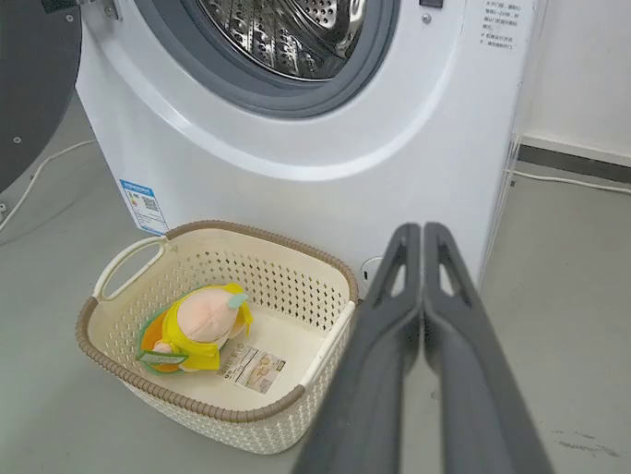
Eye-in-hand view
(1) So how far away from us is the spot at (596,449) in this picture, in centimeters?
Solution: 53.0 centimeters
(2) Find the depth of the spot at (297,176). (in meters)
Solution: 0.617 meters
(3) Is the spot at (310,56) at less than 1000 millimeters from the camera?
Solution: Yes
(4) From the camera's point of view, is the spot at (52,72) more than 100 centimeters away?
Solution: No
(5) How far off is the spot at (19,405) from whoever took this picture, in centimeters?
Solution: 69.7 centimeters
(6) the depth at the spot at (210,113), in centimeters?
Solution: 64.7 centimeters
